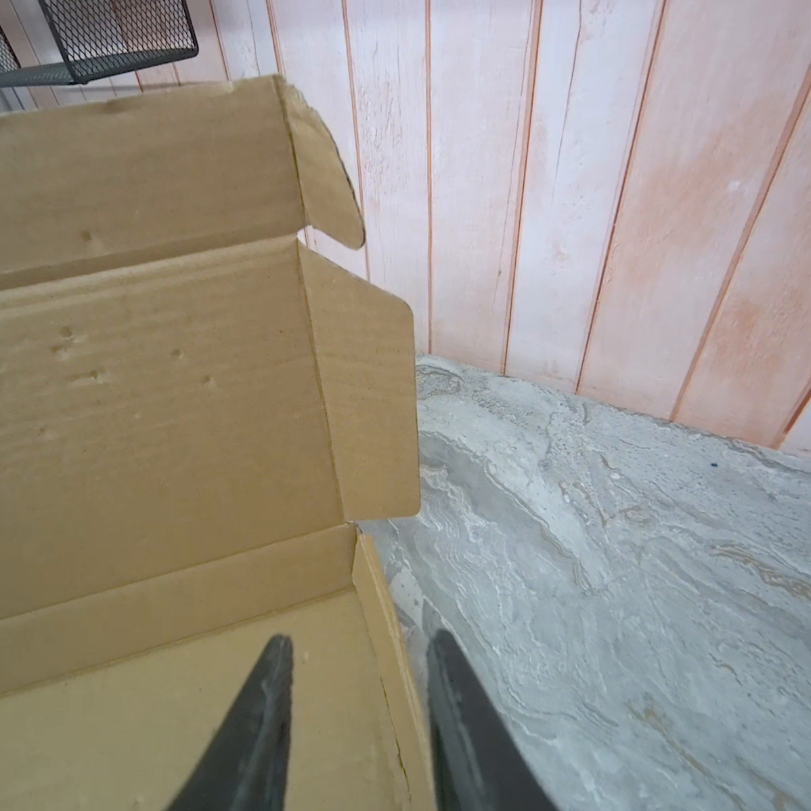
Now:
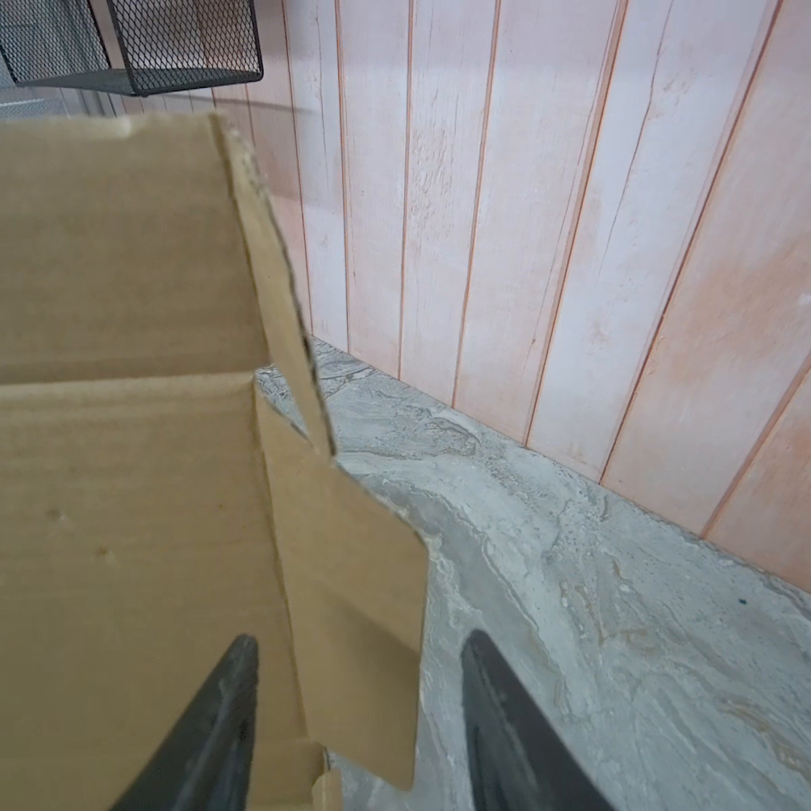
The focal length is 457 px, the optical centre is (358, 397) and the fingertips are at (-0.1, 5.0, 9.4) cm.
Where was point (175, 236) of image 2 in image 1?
[254, 148]
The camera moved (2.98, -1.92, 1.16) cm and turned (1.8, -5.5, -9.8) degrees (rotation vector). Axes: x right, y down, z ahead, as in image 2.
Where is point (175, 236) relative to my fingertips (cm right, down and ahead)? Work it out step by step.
Match in image 1: (254, 148)
Lens distortion: small
Corrected for the turn = (254, 148) rotated by (-1.8, 5.5, 9.8) degrees = (342, 159)
Parallax in x = 342 - 175 = 167 px
Pixels from centre = 342 - 358 = -16 px
Depth = (focal length × move right - pixels from centre × move ahead) / parallax = (457 × 2.98 - (-16) × 1.16) / 167 = (1361.86 - (-18.56)) / 167 = 1380.42 / 167 = 8.3 cm
Right of the camera ≈ -3.3 cm
Down from the camera ≈ -2.7 cm
Offset = (right, down, depth) - fingertips = (-3.3, -2.7, 8.3) - (-0.1, 5.0, 9.4) = (-3.2, -7.7, -1.1) cm
Would closing now pinch that exact spot? no
